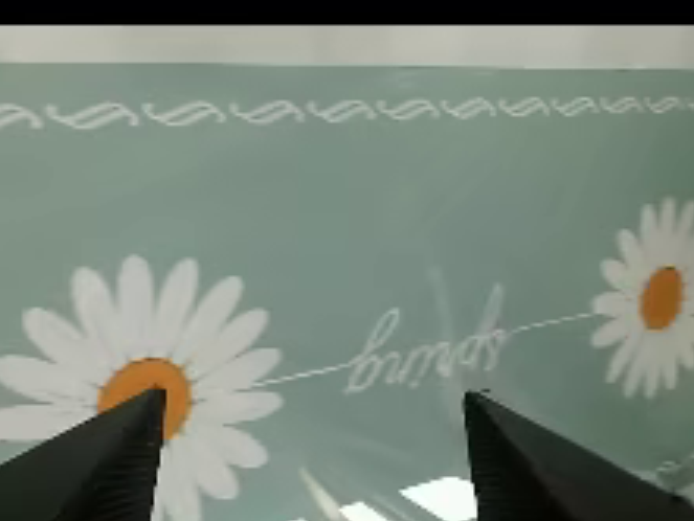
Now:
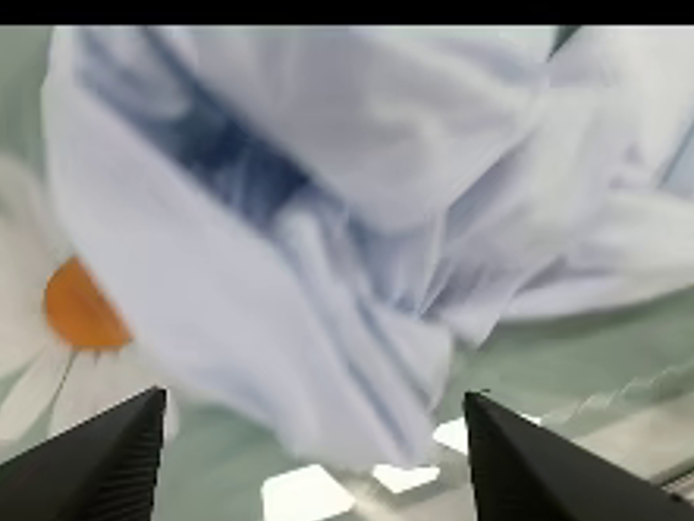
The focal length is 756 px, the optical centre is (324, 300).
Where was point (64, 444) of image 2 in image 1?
on the gripper
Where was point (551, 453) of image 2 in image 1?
on the gripper
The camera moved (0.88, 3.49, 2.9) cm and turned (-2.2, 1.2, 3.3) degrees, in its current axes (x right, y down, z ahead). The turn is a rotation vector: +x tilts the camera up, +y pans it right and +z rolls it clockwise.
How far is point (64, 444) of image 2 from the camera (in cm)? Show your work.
Match in image 1: it moves with the camera, so can't triangulate
Depth by eye ~ 9.7 cm
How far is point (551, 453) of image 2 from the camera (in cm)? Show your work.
Match in image 1: it moves with the camera, so can't triangulate
Depth by eye ~ 9.8 cm
